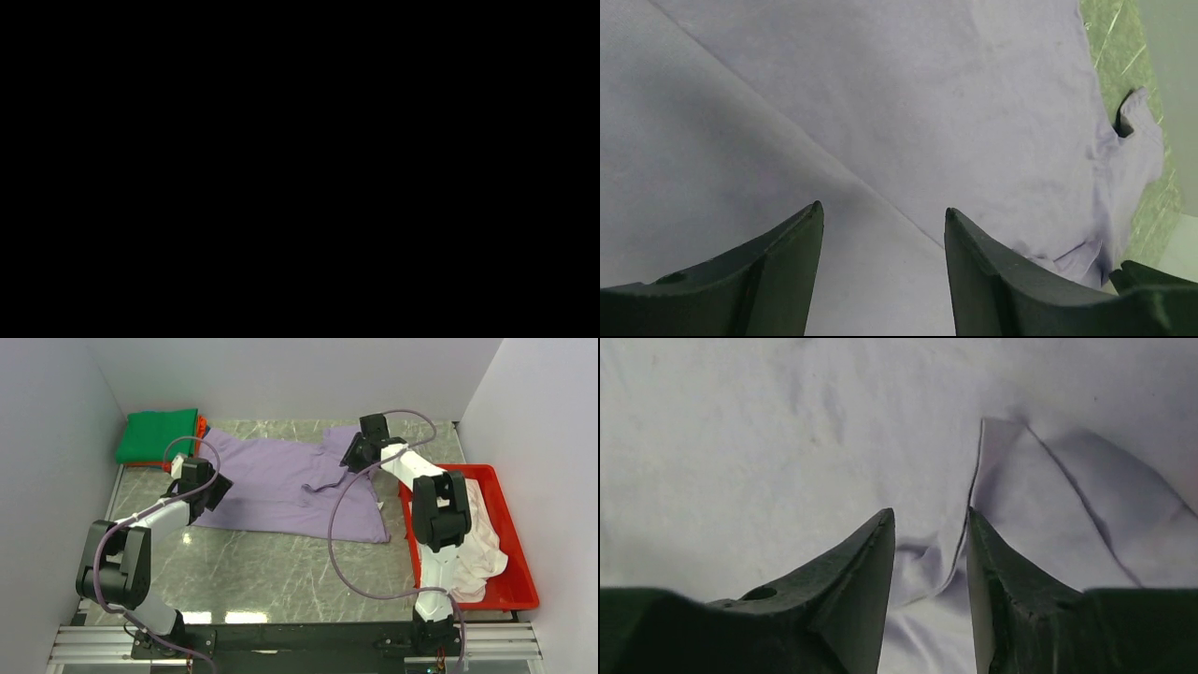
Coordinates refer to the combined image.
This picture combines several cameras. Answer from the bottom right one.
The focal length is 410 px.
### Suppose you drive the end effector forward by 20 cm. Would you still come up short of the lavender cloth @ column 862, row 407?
no

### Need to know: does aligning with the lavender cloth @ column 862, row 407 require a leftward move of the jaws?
yes

